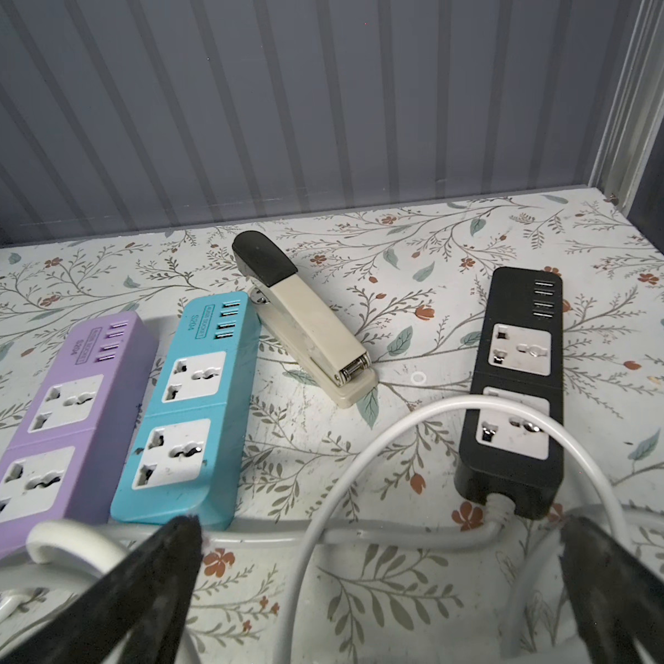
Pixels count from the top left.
<question>How close are the fingertips to the black strip at (x=516, y=346), distance-wise?
1) 10.4 centimeters
2) 15.9 centimeters</question>
<answer>2</answer>
<question>Left or right: which way must the jaws travel to line up with the purple strip at (x=58, y=425)?
1) right
2) left</question>
<answer>2</answer>
<question>From where this photo was taken, how far away is the purple strip at (x=58, y=425)?
1) 7.6 centimeters
2) 4.5 centimeters
3) 21.7 centimeters
4) 12.8 centimeters</question>
<answer>3</answer>
